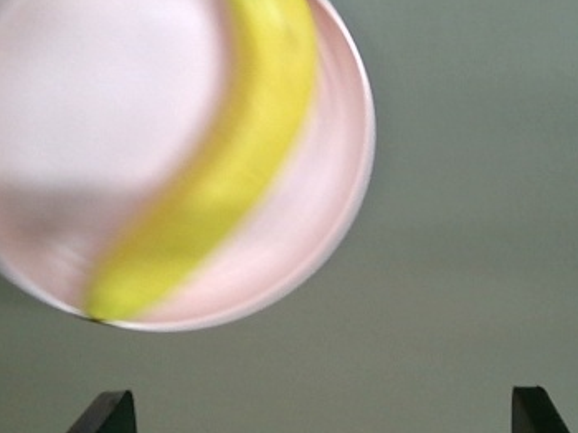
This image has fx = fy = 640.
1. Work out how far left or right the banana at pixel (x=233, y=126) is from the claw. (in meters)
0.052 m to the left
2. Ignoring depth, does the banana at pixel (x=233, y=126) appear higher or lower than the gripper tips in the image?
higher
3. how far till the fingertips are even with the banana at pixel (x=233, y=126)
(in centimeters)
15.5 cm
